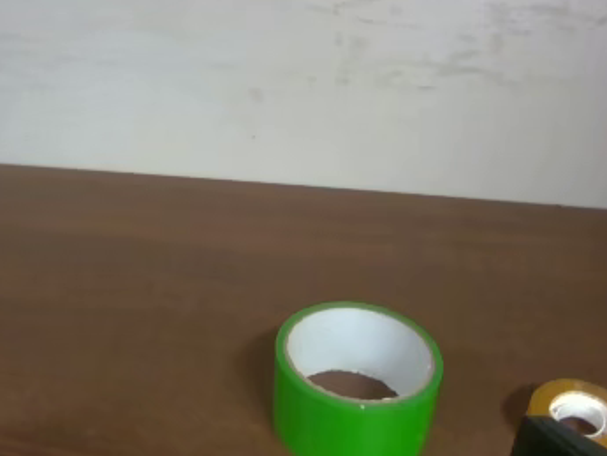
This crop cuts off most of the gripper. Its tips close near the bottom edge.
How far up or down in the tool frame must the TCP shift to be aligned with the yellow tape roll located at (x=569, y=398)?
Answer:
You'd move 150 millimetres down.
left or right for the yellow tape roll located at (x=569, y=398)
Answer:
Hmm, right.
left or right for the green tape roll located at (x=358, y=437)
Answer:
Hmm, right.
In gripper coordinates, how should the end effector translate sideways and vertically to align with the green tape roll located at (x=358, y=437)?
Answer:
Move the gripper 57 millimetres right and 137 millimetres down.
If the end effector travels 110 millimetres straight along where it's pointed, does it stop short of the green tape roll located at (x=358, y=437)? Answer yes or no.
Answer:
yes
